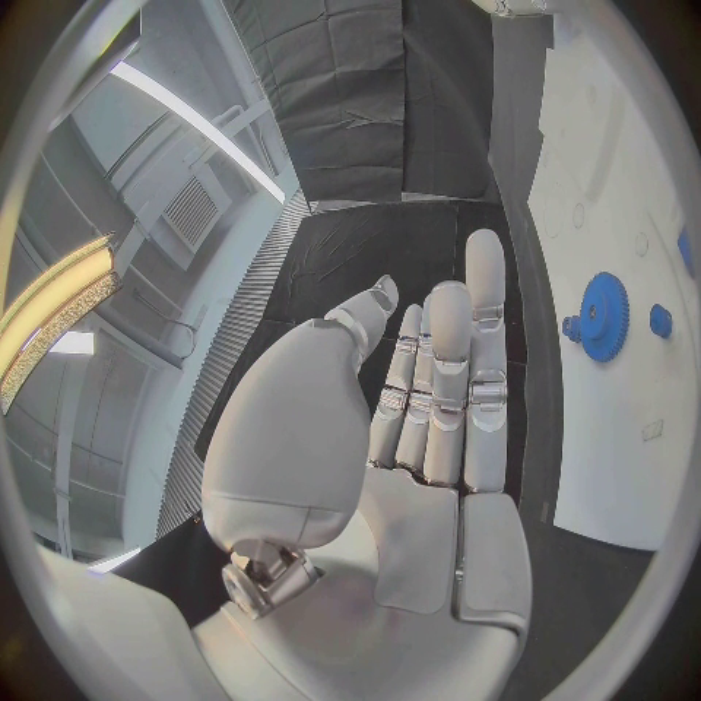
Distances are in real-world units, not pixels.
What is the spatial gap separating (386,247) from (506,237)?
2.133 ft

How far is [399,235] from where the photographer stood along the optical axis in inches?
39.66

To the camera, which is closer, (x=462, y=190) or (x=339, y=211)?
(x=462, y=190)

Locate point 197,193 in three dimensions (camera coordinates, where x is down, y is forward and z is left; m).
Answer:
(-1.278, 1.382, 1.572)

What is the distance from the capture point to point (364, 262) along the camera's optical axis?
104.6 centimetres

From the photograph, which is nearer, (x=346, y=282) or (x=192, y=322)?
(x=346, y=282)

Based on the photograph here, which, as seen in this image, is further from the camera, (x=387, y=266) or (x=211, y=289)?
(x=211, y=289)

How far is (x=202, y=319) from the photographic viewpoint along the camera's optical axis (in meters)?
1.485

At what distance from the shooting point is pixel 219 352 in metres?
1.342

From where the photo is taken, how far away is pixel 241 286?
5.176 ft

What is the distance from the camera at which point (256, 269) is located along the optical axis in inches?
62.55

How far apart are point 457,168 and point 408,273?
1.779ft

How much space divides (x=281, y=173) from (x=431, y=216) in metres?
2.259

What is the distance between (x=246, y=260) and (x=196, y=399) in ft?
3.648

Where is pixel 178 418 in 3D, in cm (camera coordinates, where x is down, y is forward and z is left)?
(41.4, 113.8, 134.7)

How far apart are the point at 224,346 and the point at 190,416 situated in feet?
1.676

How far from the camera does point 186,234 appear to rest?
1.424m

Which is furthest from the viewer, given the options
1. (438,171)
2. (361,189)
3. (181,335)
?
(181,335)

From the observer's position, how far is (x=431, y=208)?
98.8cm

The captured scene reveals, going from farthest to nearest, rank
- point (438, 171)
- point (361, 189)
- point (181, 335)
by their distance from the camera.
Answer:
point (181, 335), point (361, 189), point (438, 171)

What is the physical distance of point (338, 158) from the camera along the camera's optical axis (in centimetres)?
95.1

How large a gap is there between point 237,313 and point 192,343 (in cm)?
50.5

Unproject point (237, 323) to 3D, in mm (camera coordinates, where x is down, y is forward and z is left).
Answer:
(-178, 1406, 921)
